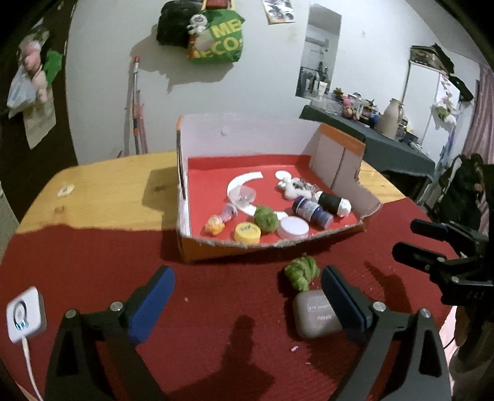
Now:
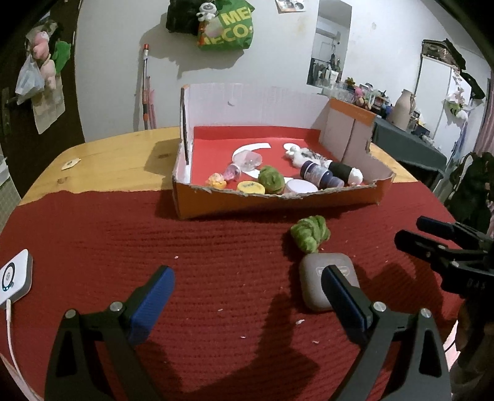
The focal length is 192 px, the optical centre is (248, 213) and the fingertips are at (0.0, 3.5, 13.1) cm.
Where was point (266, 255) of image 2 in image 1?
[264, 293]
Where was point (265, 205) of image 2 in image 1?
[262, 250]
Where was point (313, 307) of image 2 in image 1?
[305, 337]
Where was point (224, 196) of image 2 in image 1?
[226, 248]
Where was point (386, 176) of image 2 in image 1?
[373, 208]
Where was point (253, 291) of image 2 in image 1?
[254, 326]
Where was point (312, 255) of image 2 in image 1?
[304, 293]
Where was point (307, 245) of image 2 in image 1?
[299, 286]
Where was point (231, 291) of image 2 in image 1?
[235, 328]
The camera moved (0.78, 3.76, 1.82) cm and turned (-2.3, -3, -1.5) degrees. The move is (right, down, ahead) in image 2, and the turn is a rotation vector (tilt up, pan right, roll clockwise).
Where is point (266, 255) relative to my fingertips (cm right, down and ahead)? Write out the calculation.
Same point in image 1: (264, 293)
Lens distortion: too large to triangulate
Depth ≈ 16.6 cm
Right of the camera = (x - centre x) × depth / focal length = (266 - 248) × 16.6 / 192 = 1.6 cm
Down from the camera = (y - centre y) × depth / focal length = (255 - 213) × 16.6 / 192 = 3.6 cm
From the fingertips = (right, down, depth) - fingertips = (1.6, 3.6, 16.6) - (0.0, 3.5, 13.1) = (1.6, 0.1, 3.5) cm
Between the fingers? no
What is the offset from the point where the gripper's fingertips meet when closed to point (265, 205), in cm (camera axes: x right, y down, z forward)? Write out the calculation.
Same point in image 1: (262, 250)
Lens distortion: small
Without the rotation = (262, 250) rotated by (2.3, 3, 1.5) degrees = (271, 243)
Parallax in y = 243 - 205 = 38 px
Pixels from centre = 243 - 213 = 30 px
Depth = (focal length × move down - pixels from centre × move ahead) / parallax = (192 × 3.76 - 30 × 1.82) / 38 = (721.92 - 54.6) / 38 = 667.32 / 38 = 17.6 cm
Right of the camera = (x - centre x) × depth / focal length = (265 - 248) × 17.6 / 192 = 1.6 cm
Down from the camera = (y - centre y) × depth / focal length = (205 - 213) × 17.6 / 192 = -0.7 cm
From the fingertips = (right, down, depth) - fingertips = (1.6, -0.7, 17.6) - (0.0, 3.5, 13.1) = (1.6, -4.2, 4.5) cm
Between the fingers? no
